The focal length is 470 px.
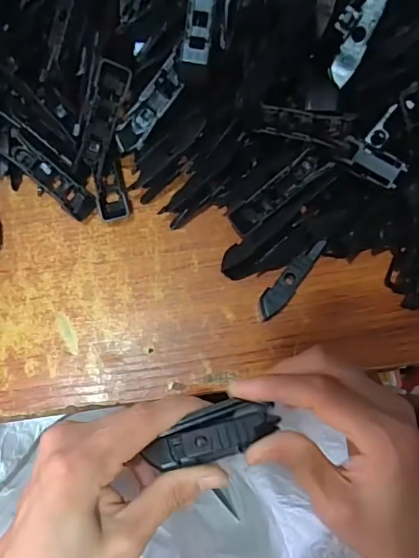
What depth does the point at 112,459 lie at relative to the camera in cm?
19.7

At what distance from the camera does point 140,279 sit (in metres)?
0.315

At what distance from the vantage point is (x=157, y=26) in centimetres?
28.9

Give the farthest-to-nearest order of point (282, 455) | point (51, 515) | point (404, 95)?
point (404, 95) > point (282, 455) > point (51, 515)

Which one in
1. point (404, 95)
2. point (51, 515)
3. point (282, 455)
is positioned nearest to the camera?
point (51, 515)

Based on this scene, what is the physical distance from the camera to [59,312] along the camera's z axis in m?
0.309

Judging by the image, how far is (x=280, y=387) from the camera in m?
0.213

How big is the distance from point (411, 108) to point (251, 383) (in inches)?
7.47

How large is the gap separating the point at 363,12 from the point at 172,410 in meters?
0.236

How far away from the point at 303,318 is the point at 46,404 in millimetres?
178

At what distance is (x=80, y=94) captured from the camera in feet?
1.003

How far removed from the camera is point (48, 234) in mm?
319

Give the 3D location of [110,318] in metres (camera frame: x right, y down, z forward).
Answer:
(-0.066, 0.027, 0.309)

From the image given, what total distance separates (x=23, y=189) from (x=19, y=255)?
0.045 metres

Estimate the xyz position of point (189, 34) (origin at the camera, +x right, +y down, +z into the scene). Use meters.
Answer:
(-0.011, -0.130, 0.272)

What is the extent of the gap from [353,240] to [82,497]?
209 mm

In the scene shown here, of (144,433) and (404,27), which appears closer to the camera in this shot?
(144,433)

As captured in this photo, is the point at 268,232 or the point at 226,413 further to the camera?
the point at 268,232

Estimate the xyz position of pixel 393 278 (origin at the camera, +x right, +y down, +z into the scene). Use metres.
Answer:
(0.122, 0.001, 0.320)

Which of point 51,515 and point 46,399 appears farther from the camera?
point 46,399

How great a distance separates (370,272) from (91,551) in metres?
0.240

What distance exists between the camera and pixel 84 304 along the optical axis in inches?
12.23

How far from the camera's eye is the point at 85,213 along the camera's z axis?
322 mm
